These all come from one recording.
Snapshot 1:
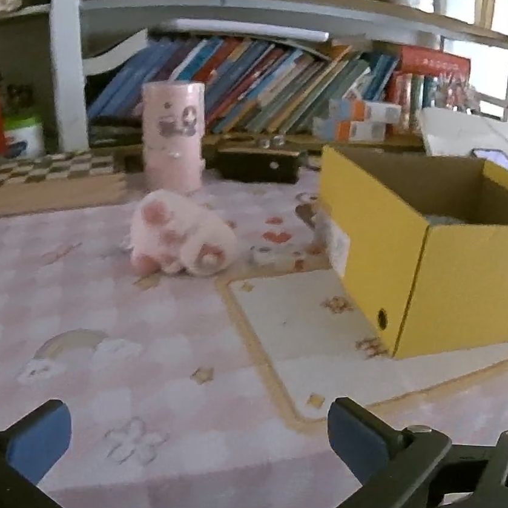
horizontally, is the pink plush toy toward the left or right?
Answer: left
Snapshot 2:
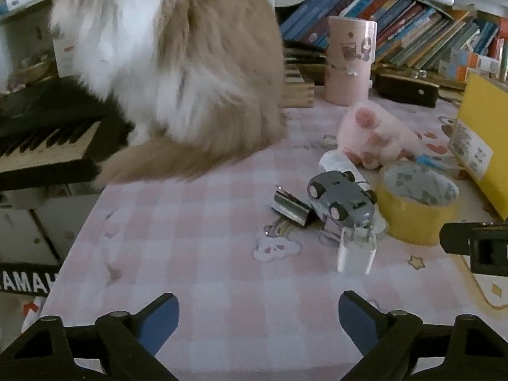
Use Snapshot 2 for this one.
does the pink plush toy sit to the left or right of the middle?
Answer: right
